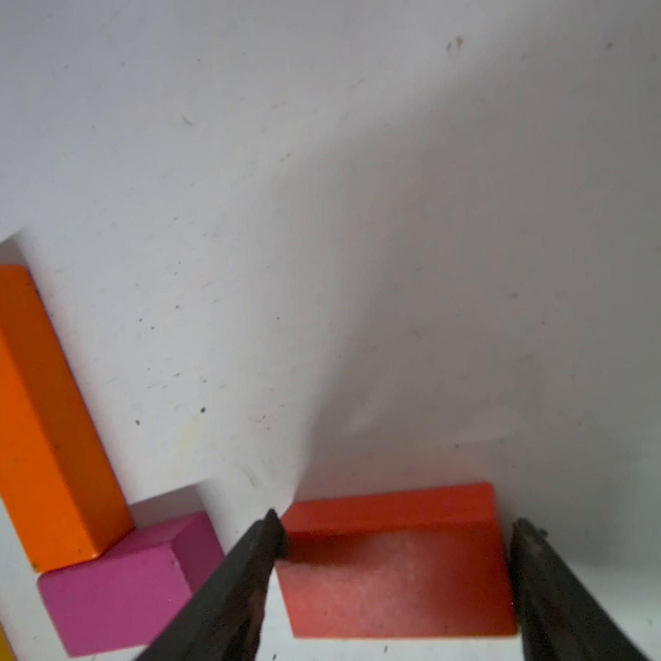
Prompt: If the end effector wanted to touch the magenta block located at [125, 584], how should it shift along each of its own axes?
Response: 3.1 inches left / 1.1 inches down / 0.2 inches forward.

Prompt: How far off are the gripper fingertips from the red block located at [400, 577]?
Response: 0.3 inches.

